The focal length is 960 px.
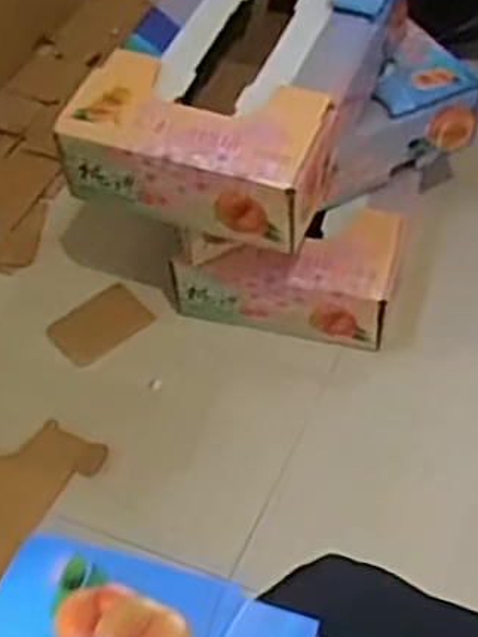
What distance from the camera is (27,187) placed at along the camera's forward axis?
131.6 cm

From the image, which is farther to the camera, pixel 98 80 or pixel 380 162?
pixel 380 162

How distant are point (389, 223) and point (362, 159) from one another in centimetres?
8.8

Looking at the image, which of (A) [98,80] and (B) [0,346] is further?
(B) [0,346]

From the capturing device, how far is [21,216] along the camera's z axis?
128.7 cm

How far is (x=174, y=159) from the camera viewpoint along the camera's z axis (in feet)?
3.052

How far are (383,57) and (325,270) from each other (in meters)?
0.251

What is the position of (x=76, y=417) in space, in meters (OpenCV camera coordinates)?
(-0.181, 0.112, 1.089)

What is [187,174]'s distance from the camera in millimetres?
937

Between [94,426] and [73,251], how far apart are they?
0.868 ft

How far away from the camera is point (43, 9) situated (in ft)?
4.935

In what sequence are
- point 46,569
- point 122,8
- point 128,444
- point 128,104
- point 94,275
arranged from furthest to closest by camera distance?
point 122,8 > point 94,275 > point 128,444 > point 128,104 > point 46,569

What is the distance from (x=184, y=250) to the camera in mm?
1095

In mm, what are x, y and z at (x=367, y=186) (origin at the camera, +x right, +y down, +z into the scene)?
(152, -155, 1126)

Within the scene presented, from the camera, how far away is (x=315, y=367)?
1.143 meters

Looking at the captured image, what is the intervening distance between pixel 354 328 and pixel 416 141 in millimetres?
234

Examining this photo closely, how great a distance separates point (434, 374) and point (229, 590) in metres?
0.769

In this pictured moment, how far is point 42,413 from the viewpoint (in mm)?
1091

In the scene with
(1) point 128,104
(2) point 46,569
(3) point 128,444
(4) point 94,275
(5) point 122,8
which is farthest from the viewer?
(5) point 122,8

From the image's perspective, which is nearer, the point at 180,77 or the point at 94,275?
the point at 180,77

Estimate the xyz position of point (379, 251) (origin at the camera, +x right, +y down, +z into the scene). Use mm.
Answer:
(162, -77, 1100)

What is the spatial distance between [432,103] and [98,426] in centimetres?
53.6

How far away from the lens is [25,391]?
1114mm
